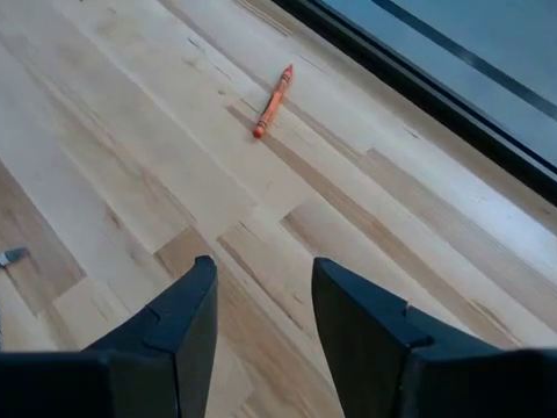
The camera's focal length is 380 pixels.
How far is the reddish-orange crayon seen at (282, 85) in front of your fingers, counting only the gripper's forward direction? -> 27.6 cm.
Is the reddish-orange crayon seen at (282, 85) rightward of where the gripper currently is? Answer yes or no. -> Yes.
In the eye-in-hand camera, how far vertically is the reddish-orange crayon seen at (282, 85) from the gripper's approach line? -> Up: 4.1 cm.
